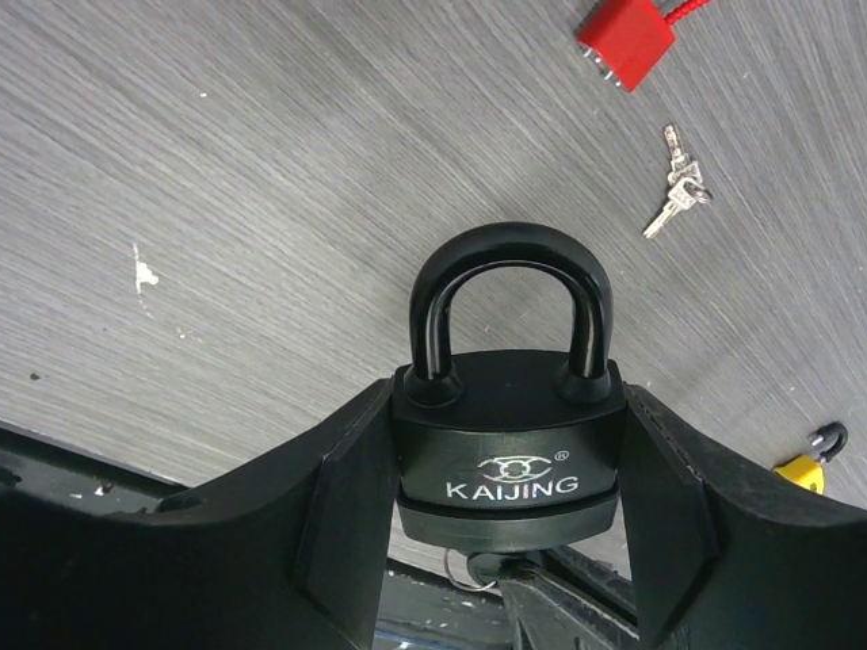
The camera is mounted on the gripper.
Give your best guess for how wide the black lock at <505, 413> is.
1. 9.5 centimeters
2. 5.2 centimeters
2. 5.2 centimeters
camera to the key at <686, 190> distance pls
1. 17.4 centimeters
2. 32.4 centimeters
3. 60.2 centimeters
2. 32.4 centimeters
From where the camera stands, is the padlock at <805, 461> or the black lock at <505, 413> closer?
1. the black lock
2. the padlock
1. the black lock
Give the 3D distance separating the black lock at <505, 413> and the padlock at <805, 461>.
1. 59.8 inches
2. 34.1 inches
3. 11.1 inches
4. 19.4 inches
4. 19.4 inches
